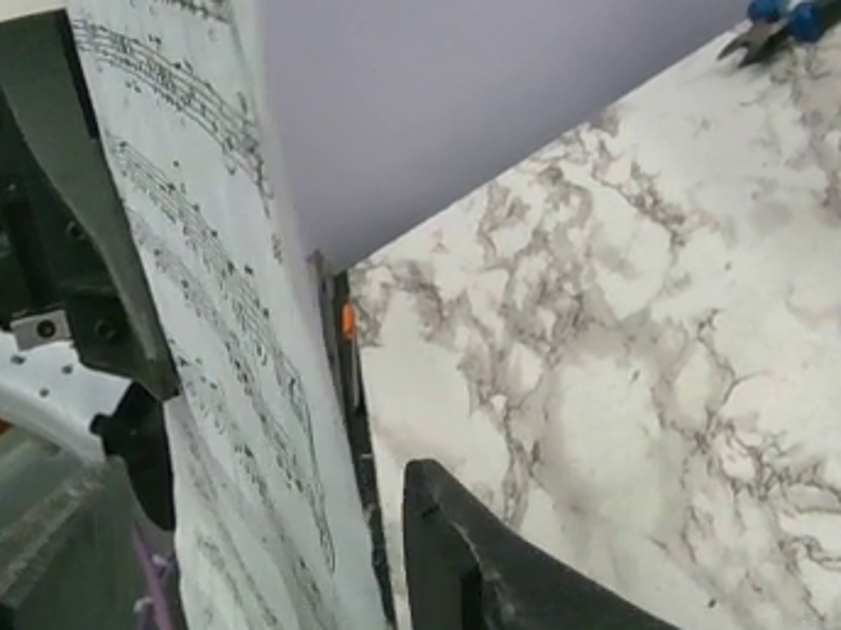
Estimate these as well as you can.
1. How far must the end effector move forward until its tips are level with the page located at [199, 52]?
34 mm.
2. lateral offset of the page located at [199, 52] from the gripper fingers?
8 mm left.
